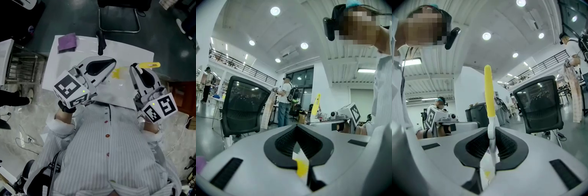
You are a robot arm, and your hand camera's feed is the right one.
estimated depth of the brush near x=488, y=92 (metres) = 0.10
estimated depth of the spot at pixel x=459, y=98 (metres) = 1.80
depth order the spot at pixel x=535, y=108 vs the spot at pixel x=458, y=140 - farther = spot at pixel x=535, y=108
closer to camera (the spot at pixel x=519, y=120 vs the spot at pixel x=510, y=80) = spot at pixel x=519, y=120
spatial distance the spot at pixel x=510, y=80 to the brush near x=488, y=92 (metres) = 6.72
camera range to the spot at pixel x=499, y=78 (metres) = 6.59
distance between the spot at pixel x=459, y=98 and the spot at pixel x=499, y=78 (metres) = 5.75
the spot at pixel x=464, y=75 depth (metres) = 2.72
